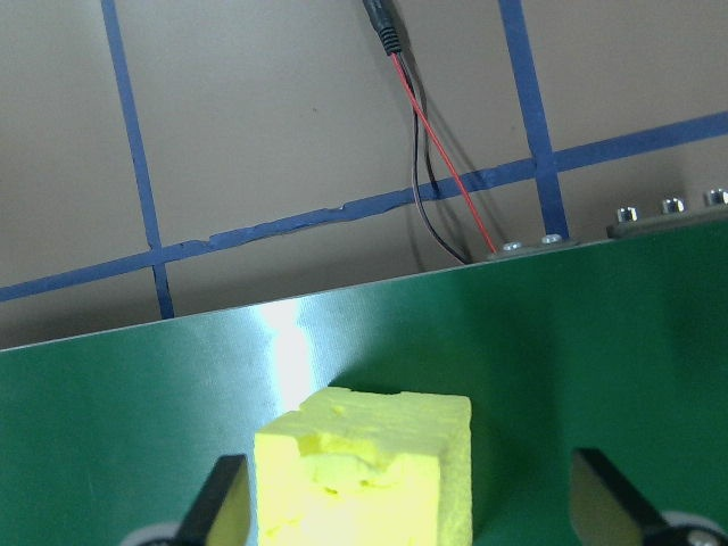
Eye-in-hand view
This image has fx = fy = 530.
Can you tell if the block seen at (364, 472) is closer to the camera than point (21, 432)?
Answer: Yes
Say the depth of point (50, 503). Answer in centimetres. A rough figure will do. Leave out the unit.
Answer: 28
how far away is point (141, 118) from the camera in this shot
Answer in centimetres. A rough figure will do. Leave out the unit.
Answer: 33
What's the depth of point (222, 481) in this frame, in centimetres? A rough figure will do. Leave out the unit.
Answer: 13
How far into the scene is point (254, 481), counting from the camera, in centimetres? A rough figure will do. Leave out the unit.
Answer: 23
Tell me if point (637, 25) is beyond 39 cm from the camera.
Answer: No
